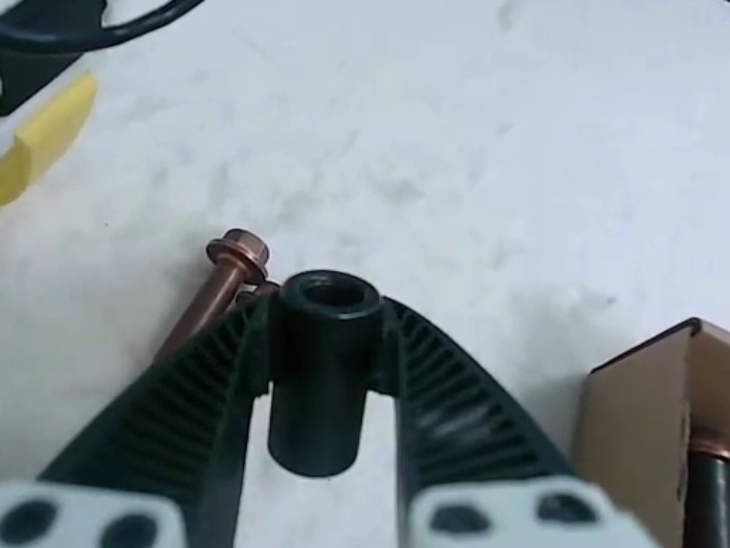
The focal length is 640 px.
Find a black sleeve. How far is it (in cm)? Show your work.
Position in the image: (321, 402)
Opposite edges: (327, 476), (334, 272)
Size in pixels = √((334 − 327)² + (476 − 272)²) = 204 px
Actual size ≈ 4.3 cm
Distance = focal length × actual size / size in pixels = 640 × 4.3 / 204 = 13.5 cm
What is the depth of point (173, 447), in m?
0.088
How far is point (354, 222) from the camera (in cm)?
22.6
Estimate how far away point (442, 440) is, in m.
0.090
